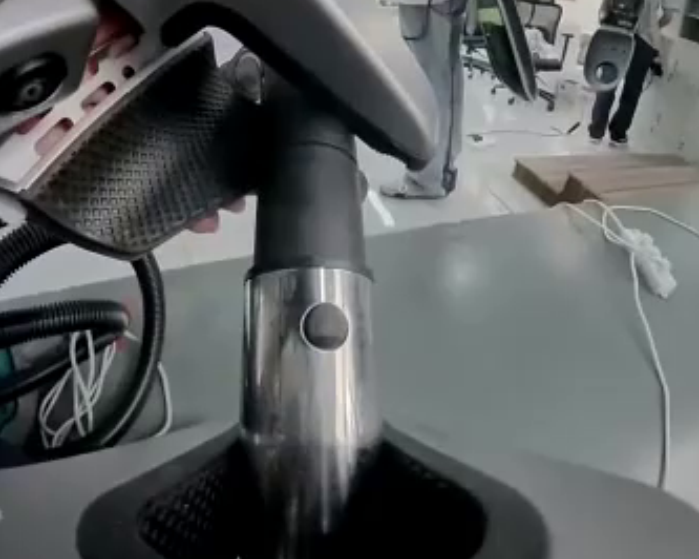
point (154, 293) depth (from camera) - 42.5 centimeters.
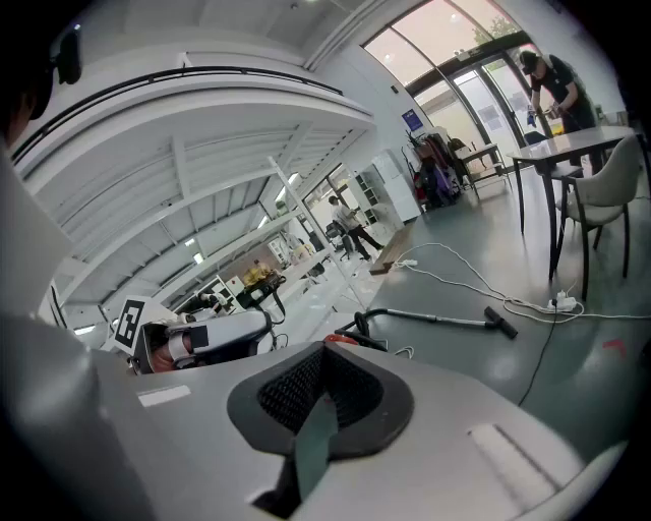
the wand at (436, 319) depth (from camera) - 90.8 centimeters.
